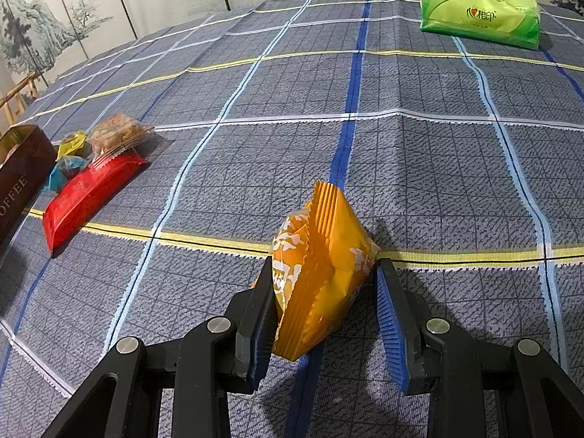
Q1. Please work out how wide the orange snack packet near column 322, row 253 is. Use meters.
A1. 0.032 m

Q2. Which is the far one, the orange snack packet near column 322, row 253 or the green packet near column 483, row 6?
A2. the green packet

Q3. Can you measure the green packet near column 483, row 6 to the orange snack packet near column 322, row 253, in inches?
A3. 12.1 in

